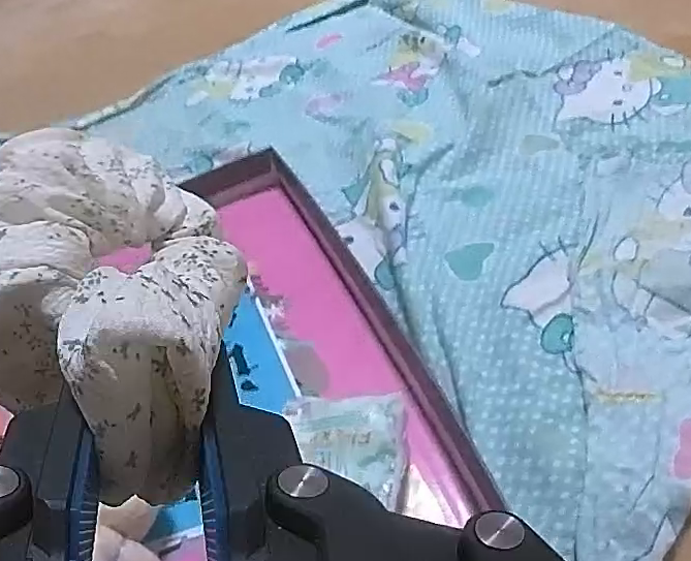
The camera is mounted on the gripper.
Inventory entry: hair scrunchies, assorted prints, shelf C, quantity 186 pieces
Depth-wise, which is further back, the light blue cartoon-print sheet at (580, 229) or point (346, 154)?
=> Point (346, 154)
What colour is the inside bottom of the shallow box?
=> Bright pink
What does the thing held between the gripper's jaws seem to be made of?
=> Soft, gathered fabric
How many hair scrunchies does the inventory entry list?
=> 186 pieces
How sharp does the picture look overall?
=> It looks rather soft and slightly blurry, with little fine detail.
